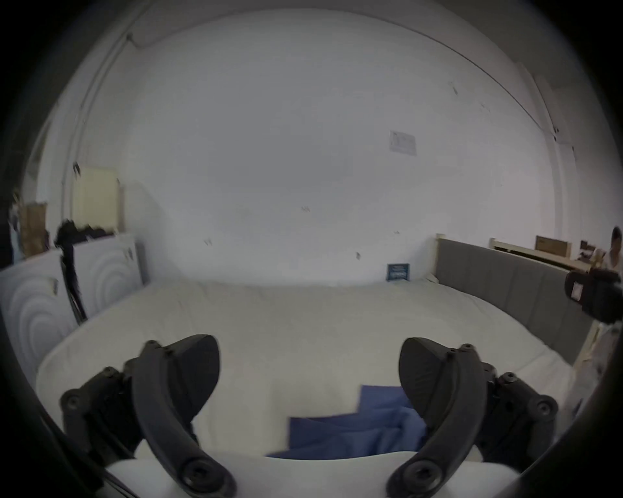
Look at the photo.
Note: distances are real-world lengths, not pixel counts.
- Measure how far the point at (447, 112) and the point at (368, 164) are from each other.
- 1032 millimeters.
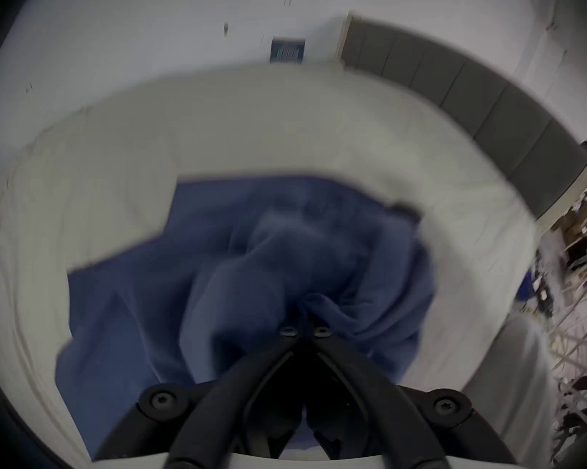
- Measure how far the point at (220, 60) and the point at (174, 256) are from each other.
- 955 millimeters.
